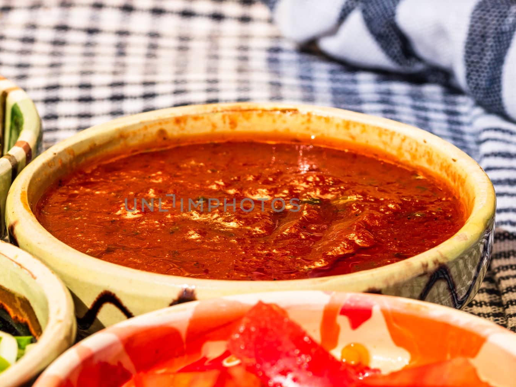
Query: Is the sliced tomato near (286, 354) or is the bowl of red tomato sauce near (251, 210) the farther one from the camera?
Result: The bowl of red tomato sauce
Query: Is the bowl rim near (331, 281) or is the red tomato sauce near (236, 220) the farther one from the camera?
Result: The red tomato sauce
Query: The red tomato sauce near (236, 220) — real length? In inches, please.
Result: 5.8 inches
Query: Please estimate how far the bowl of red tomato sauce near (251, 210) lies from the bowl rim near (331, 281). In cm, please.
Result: 6.5 centimetres
